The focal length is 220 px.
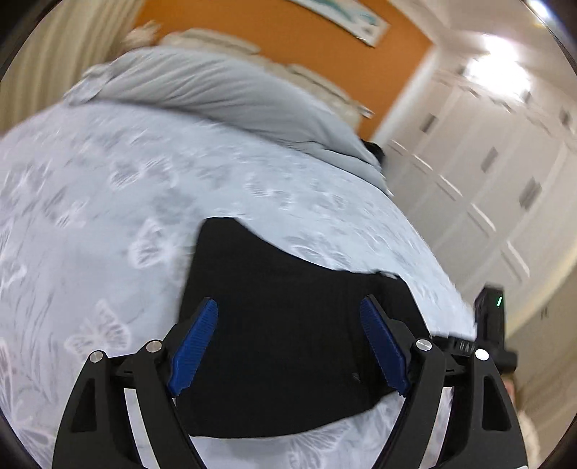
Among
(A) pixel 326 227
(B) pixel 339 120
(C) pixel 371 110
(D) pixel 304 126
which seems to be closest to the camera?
(A) pixel 326 227

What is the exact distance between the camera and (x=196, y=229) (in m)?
0.302

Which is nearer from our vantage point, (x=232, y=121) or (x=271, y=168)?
(x=271, y=168)

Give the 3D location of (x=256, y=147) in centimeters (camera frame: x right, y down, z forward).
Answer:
(-11.5, -32.7, 71.8)

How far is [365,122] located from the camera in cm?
201.6

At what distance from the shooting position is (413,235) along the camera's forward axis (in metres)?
0.880

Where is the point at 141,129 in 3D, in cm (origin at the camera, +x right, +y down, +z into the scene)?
(-39.6, -30.3, 44.6)

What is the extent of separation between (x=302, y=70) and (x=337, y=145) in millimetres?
996

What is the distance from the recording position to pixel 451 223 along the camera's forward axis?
4.462 feet

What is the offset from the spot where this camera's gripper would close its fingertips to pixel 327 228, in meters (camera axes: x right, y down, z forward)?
(0.086, -0.066, 0.370)

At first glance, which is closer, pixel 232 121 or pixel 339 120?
pixel 232 121

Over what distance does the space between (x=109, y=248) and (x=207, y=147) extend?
1.377 ft

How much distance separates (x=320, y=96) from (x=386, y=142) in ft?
3.419

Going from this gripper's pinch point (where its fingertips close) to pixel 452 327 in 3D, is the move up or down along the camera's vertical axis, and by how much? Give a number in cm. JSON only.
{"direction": "down", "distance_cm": 19.3}

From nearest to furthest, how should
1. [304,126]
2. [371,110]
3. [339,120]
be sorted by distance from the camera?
[304,126]
[339,120]
[371,110]

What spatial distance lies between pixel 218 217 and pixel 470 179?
178.1cm

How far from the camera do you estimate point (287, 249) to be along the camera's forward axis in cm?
36.7

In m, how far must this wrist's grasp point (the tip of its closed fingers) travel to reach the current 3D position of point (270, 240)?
0.241

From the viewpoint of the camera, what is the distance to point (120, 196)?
0.265 m

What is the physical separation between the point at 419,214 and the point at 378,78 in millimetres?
1415

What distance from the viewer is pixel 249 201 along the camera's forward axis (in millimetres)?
424

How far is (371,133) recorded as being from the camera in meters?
2.121

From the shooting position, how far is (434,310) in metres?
0.469

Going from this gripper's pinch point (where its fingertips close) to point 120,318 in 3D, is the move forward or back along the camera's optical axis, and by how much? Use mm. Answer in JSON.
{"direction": "forward", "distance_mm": 30}

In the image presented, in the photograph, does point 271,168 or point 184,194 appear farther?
point 271,168

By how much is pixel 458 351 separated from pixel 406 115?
2555 mm

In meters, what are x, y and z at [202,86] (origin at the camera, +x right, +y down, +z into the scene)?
(-0.314, -0.565, 0.617)
